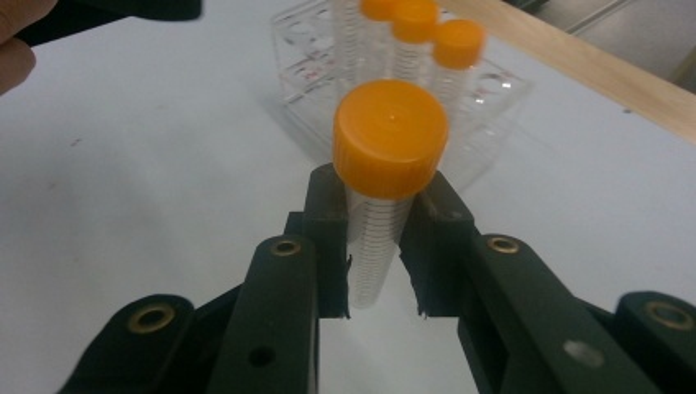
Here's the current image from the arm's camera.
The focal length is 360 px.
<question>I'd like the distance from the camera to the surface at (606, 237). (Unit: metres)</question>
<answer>About 0.228 metres</answer>
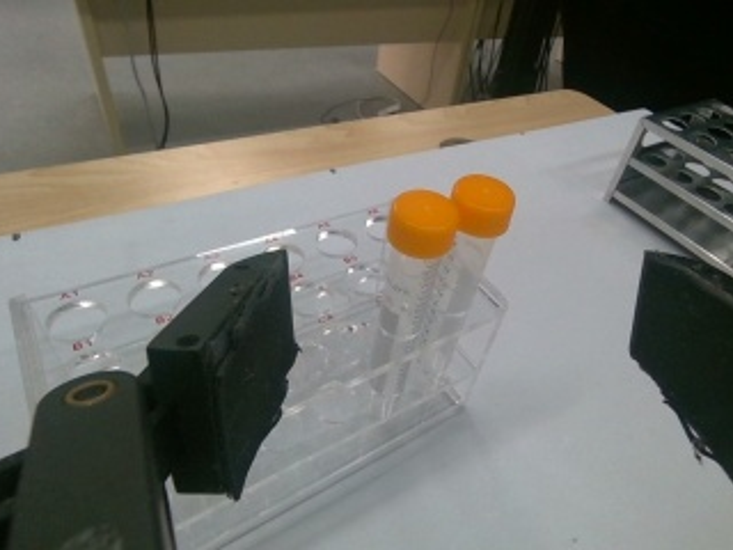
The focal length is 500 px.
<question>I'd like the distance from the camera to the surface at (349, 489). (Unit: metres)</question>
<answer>About 0.207 metres</answer>
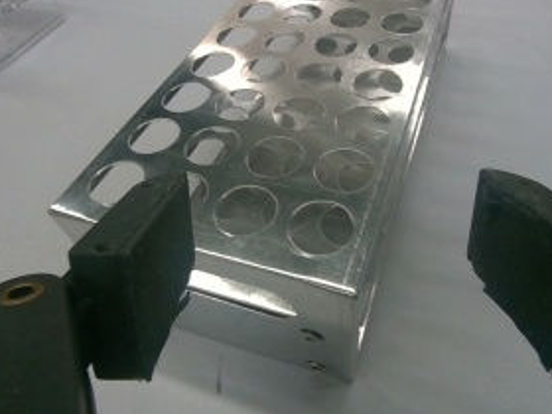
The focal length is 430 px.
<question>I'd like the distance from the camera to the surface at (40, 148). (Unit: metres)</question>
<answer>About 0.282 metres</answer>
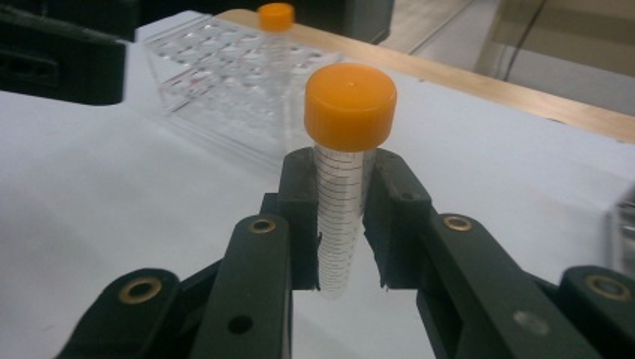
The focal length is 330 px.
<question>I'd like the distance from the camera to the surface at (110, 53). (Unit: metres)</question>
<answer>About 0.109 metres</answer>
